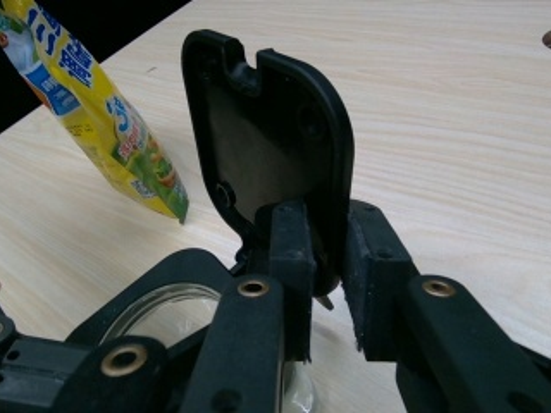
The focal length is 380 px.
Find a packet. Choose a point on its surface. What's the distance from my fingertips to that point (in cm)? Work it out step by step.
Where the fingertips would meet: pixel (319, 227), depth ~ 11.2 cm
Packet: pixel (64, 74), depth ~ 20.1 cm
Ahead = object depth - fingertip depth = 20.1 - 11.2 = 8.9 cm
Right of the fingertips ~ -13.1 cm
Down from the fingertips ~ -7.8 cm
Straight-line distance = sqrt(ahead**2 + right**2 + down**2) = sqrt(8.9**2 + (-13.1)**2 + (-7.8)**2) = 17.7 cm
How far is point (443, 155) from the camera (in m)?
0.27
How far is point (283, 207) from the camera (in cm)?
9.8
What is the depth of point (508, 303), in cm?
19.6
